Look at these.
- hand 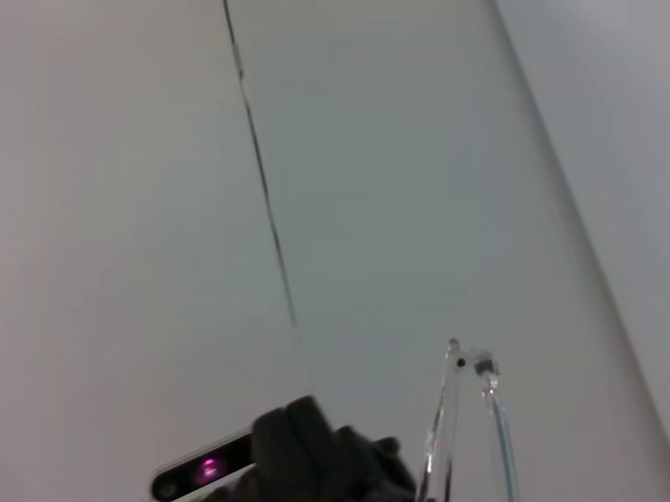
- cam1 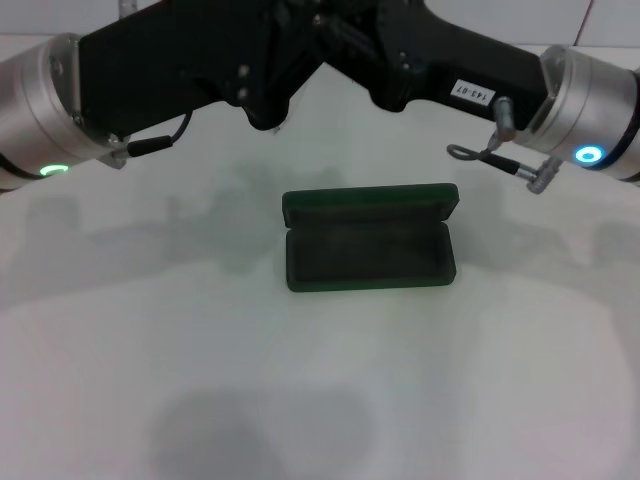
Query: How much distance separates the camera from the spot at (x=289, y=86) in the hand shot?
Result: 74.7 centimeters.
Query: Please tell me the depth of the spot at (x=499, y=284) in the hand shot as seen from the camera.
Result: 70.3 centimeters.
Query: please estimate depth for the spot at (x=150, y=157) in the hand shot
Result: 71.1 centimeters.
